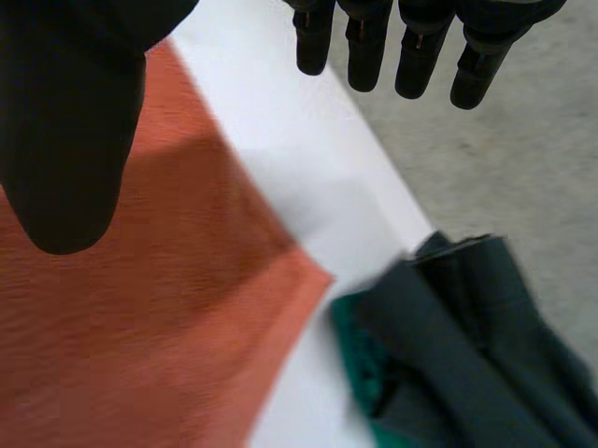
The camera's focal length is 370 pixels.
Q: Depth order question: does pixel (408, 315) come after pixel (558, 63) going away from the camera? Format: JSON
A: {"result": false}
Q: Calculate the distance from pixel (450, 193) to pixel (434, 234). (in cm) Format: JSON
A: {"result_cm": 26.0}
Q: From the viewpoint of this shot, is pixel (404, 313) under 8 cm away? Format: JSON
A: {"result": false}
Q: Find out if pixel (434, 234) is farther than 20 cm from the camera
Format: JSON
A: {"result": true}
Q: Quick check: how far is pixel (408, 315) from pixel (428, 149) (cm)? Format: JSON
A: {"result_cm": 44.2}
Q: What is the Euclidean distance between pixel (404, 313) and pixel (558, 63) (cm)? Format: JSON
A: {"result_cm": 47.7}
Q: Report the depth value at pixel (428, 149). (in cm) Format: JSON
A: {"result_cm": 58.0}
Q: If I'm looking through this camera, how far away is pixel (380, 169) (cm)? Format: JSON
A: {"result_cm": 54.1}
